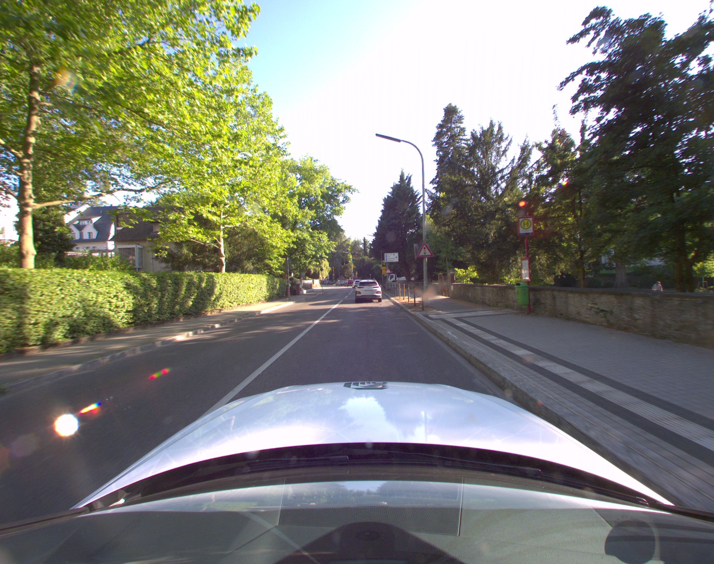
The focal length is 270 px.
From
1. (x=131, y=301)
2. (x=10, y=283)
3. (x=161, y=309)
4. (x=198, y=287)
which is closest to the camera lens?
(x=10, y=283)

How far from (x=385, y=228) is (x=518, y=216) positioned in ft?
103

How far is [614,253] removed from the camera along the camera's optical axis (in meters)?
7.38

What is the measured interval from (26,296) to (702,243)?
1611 centimetres

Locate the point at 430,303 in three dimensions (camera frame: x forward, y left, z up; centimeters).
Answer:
(1469, -377, -124)

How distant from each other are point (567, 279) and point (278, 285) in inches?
1861

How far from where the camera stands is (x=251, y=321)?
36.3 ft

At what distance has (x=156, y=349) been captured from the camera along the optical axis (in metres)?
6.71

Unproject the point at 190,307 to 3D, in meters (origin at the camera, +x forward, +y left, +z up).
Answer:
(11.47, 7.37, -1.14)

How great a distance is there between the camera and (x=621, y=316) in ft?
18.5

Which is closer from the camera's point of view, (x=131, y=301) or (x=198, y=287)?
(x=131, y=301)

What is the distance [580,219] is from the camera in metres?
7.70

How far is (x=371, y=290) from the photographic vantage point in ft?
58.5

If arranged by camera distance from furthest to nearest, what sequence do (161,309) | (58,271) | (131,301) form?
1. (161,309)
2. (131,301)
3. (58,271)

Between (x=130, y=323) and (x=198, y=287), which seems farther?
(x=198, y=287)

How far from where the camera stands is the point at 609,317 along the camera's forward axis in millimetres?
5965

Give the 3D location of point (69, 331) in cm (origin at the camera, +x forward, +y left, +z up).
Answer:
(689, 755, -129)

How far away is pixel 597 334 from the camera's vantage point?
5439 mm

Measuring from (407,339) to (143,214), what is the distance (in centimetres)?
1104

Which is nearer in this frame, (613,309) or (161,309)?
(613,309)

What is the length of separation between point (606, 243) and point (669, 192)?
7.01ft

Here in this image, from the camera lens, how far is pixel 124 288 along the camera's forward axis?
8434 millimetres

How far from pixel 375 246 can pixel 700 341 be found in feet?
123
